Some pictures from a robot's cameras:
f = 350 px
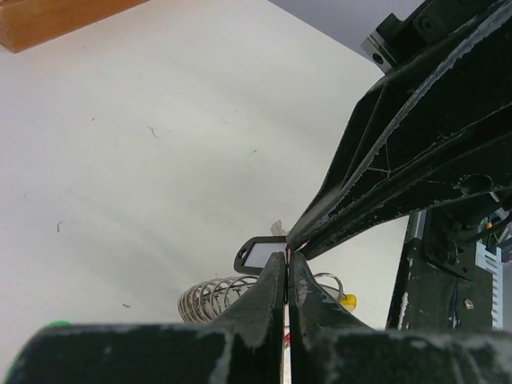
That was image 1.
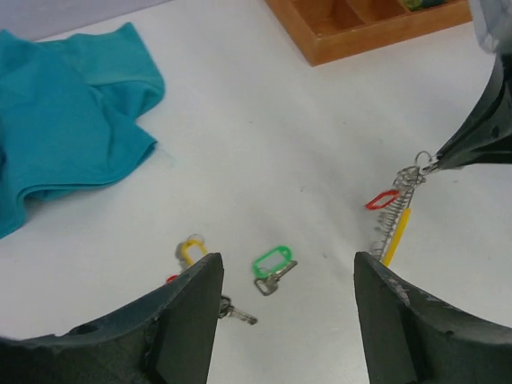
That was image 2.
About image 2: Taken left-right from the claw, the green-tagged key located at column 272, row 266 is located 2 cm to the left.
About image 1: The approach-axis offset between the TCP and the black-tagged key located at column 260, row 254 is 2 cm.
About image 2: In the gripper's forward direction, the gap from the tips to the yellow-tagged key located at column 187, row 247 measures 14 cm.
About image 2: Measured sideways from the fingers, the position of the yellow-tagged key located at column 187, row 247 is 11 cm to the left.
